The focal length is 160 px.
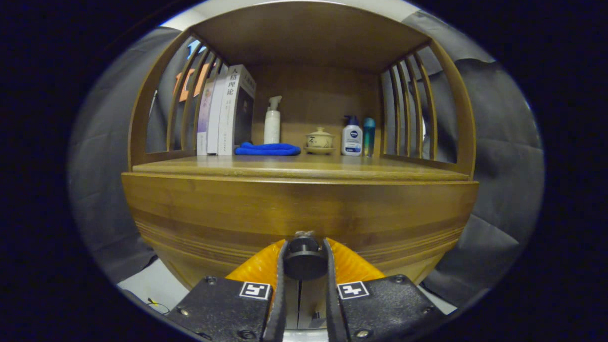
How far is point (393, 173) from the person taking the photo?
15.2 cm

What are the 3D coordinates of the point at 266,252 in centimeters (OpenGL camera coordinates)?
(-3.2, -7.9, -11.7)

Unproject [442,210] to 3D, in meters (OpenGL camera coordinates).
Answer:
(0.191, -0.060, -0.151)

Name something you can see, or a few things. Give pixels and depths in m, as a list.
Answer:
- shut drawer [298,210]: 0.147 m
- knob [304,255]: 0.105 m
- countertop [298,167]: 0.168 m

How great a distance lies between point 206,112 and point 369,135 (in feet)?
1.55

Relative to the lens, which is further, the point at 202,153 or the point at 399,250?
the point at 202,153

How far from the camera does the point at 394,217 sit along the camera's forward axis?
15.1 centimetres

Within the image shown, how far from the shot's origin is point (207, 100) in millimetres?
302

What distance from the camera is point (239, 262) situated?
15.0cm

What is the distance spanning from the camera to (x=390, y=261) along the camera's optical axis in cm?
15.4

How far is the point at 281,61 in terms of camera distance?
1.371ft

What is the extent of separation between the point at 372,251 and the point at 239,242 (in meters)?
0.15

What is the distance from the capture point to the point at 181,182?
0.14 m

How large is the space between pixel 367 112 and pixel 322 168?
0.43m

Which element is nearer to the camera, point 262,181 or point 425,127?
point 262,181

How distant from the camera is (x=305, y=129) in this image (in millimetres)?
481

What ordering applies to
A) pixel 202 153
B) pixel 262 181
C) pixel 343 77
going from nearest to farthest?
pixel 262 181, pixel 202 153, pixel 343 77
